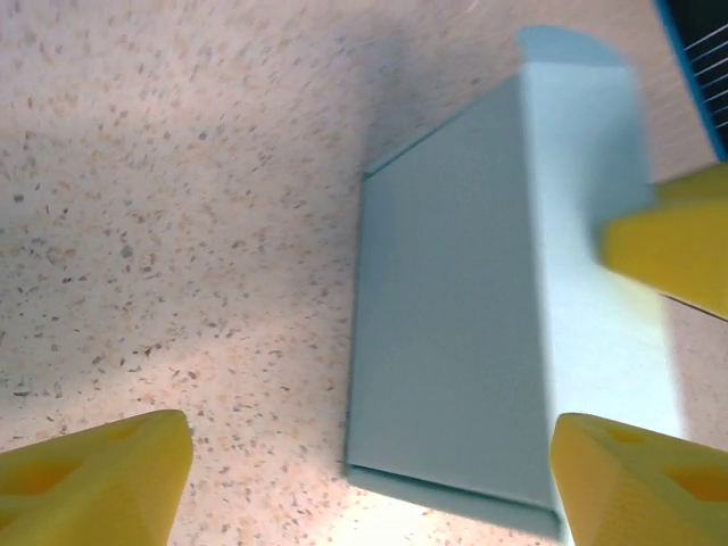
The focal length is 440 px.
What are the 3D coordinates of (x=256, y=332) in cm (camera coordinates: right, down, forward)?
(-4.6, 2.6, 19.1)

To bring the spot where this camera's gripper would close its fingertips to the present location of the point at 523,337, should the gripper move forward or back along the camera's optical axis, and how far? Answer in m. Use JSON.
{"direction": "forward", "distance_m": 0.042}

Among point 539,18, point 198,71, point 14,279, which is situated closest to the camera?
point 14,279

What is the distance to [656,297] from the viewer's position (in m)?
0.140

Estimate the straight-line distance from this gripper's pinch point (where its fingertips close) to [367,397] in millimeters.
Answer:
105

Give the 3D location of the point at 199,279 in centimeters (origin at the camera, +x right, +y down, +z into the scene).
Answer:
(-6.8, 0.3, 18.3)

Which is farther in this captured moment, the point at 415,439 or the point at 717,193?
the point at 415,439

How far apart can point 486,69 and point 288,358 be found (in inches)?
10.14

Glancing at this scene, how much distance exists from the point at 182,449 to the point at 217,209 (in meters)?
0.125

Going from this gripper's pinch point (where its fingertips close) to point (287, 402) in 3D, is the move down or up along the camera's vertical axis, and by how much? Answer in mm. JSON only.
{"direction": "down", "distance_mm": 22}

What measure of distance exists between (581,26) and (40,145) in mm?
461

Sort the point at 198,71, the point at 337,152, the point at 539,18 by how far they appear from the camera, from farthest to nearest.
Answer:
the point at 539,18, the point at 337,152, the point at 198,71

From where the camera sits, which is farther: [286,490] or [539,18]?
[539,18]

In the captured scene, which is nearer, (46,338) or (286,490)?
(46,338)

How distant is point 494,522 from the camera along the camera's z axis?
0.429 ft

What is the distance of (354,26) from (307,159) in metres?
0.100

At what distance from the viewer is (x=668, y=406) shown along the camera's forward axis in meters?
0.131

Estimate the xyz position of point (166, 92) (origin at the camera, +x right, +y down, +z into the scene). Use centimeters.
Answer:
(-8.7, -7.9, 19.4)

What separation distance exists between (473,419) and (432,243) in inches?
2.74

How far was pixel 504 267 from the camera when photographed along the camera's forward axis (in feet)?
0.479

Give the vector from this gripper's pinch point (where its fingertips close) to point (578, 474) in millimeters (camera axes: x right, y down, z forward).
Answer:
(39, 4, -11)

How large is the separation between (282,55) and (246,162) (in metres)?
0.068

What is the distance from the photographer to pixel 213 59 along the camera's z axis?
0.686 ft

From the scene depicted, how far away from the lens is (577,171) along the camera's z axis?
0.146 meters

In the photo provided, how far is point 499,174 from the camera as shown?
15.6 cm

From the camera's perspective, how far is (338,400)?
0.668ft

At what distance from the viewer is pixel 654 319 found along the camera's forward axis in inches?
5.42
